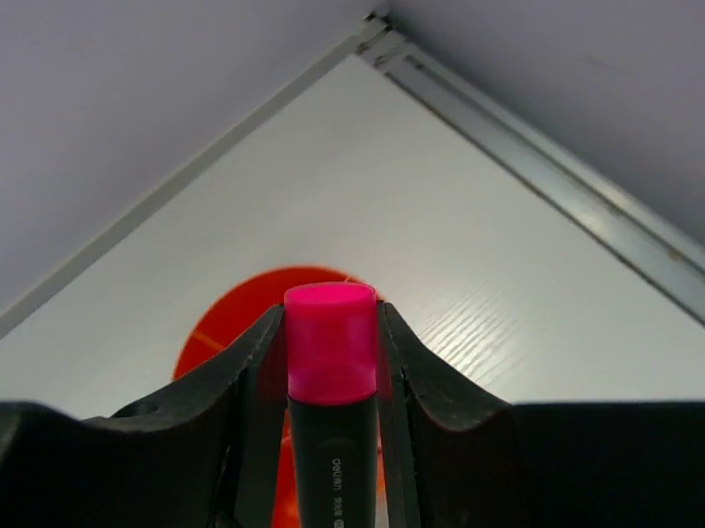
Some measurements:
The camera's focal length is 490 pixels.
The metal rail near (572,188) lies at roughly 388 millimetres from the camera.
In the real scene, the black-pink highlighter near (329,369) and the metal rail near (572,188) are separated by 319 millimetres, point to point.
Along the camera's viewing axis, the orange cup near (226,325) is 309 millimetres out.
